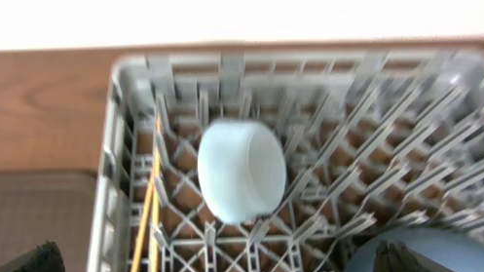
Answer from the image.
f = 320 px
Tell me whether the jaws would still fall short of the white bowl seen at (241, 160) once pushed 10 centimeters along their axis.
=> yes
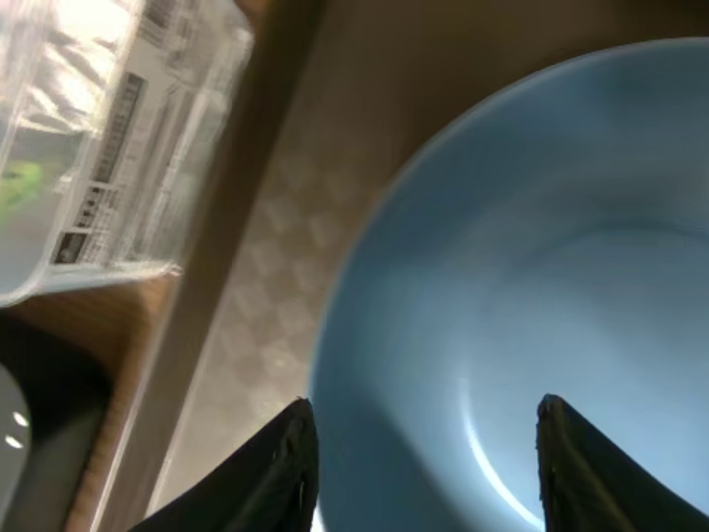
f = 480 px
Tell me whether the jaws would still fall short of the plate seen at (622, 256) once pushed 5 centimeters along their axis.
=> yes
